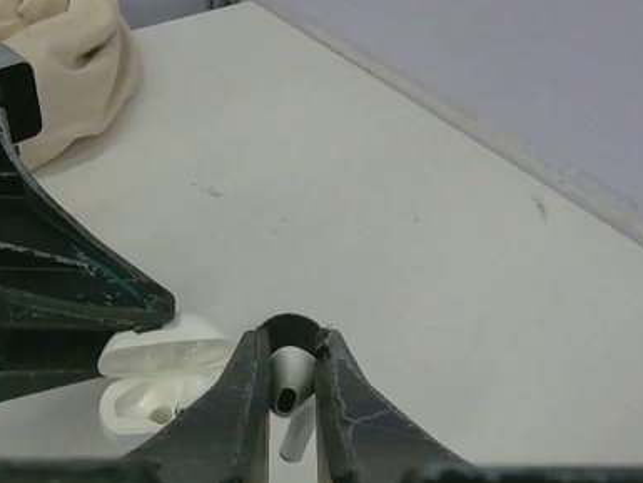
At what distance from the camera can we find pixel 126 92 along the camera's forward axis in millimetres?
594

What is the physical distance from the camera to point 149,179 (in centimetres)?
53.6

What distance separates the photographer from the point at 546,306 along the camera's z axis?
0.502 meters

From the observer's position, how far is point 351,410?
95 millimetres

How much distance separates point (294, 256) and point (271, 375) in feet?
1.209

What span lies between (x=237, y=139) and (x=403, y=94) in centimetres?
20.3

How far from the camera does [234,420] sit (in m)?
0.090

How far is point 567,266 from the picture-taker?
1.774 ft

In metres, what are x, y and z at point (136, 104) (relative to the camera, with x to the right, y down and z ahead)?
(-0.174, -0.128, 0.611)

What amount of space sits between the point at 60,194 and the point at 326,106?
0.278 metres

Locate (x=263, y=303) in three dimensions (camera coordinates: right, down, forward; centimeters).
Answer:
(-4.1, 4.4, 45.9)

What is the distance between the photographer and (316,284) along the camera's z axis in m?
0.481

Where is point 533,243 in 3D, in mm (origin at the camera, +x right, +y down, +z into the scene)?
(179, 2, 555)

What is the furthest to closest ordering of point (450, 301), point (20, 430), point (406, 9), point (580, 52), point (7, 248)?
point (406, 9) → point (580, 52) → point (450, 301) → point (20, 430) → point (7, 248)

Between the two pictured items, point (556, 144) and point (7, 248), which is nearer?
point (7, 248)

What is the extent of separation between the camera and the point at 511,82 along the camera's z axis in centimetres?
61.1

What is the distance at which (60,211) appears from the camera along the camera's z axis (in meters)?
0.234

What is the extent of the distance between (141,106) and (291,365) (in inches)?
20.88

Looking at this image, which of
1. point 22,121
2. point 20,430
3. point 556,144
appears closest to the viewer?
point 22,121

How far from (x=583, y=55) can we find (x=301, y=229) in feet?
0.910

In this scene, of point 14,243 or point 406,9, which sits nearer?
point 14,243

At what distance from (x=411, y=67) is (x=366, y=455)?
649 millimetres

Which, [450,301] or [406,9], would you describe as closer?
[450,301]
